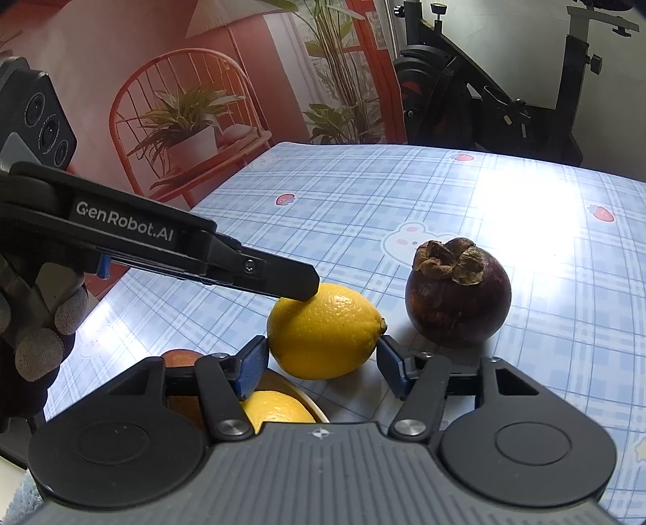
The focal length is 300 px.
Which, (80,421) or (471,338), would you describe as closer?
(80,421)

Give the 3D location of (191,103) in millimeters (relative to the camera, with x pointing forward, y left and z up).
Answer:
(647, 325, 420)

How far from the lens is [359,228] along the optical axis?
26.5 cm

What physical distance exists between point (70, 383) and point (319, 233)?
324mm

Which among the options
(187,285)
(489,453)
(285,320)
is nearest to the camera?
(489,453)

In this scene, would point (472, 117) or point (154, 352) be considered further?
point (472, 117)

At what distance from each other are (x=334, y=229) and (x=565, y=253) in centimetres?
20.1

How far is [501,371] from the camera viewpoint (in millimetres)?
72

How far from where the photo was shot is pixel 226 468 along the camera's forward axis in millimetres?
45

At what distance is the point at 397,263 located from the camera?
22.0 centimetres

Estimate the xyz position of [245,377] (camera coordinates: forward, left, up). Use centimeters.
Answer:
(9.7, 2.5, -3.7)

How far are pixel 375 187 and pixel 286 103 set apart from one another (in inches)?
24.39

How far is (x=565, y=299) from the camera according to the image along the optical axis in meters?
0.148

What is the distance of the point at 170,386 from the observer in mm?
82

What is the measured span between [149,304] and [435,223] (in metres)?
0.292

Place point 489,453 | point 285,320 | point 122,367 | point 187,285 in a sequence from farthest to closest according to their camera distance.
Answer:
point 187,285, point 122,367, point 285,320, point 489,453

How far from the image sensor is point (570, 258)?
166mm

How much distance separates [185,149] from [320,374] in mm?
758

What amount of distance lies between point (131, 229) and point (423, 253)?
0.128m

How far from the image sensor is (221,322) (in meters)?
0.234

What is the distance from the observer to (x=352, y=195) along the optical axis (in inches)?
12.22

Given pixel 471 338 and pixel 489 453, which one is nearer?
pixel 489 453

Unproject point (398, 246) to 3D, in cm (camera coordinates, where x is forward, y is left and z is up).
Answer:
(23.3, -6.3, 1.7)
